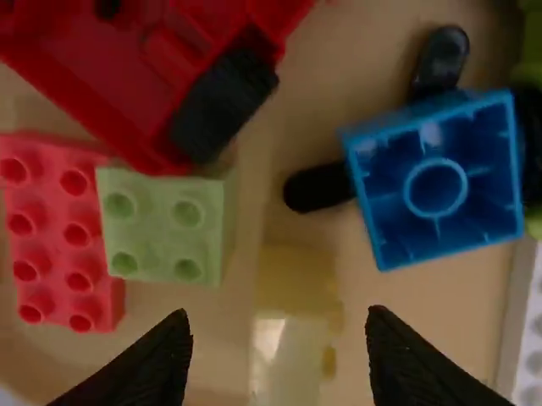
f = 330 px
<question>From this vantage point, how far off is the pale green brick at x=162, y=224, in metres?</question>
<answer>0.087 m, roughly.</answer>
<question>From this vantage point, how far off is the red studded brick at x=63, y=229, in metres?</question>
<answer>0.098 m, roughly.</answer>
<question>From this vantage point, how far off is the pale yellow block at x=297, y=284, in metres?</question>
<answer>0.091 m, roughly.</answer>
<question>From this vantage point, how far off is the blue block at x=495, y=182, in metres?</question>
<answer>0.072 m, roughly.</answer>
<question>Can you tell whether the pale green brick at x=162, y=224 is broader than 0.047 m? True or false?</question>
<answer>false</answer>
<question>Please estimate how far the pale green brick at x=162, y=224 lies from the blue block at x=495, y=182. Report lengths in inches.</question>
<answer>Around 3.2 in.</answer>
